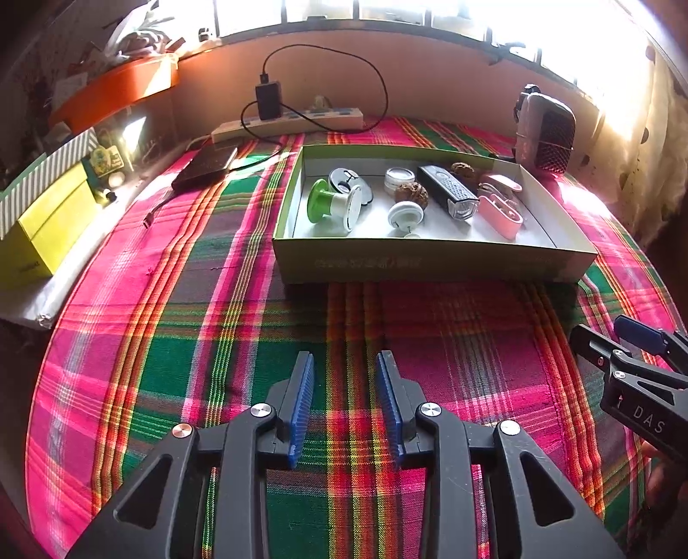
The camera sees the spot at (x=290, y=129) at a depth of 361mm.
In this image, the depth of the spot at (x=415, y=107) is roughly 435mm.
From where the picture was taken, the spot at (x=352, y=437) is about 105mm away.
